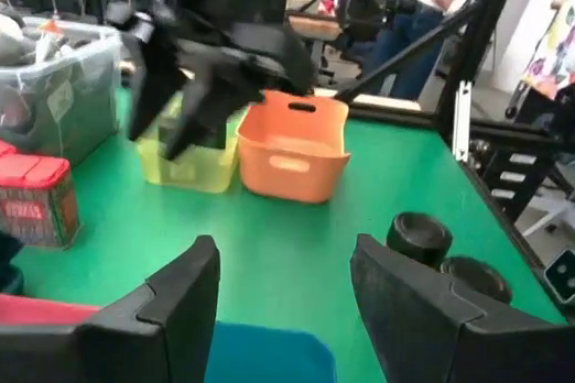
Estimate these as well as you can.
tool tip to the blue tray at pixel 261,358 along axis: 9.2 cm
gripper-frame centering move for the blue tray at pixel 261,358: 0.3 cm left, 13.2 cm down
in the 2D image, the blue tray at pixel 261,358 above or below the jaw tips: below
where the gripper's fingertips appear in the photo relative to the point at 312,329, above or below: above
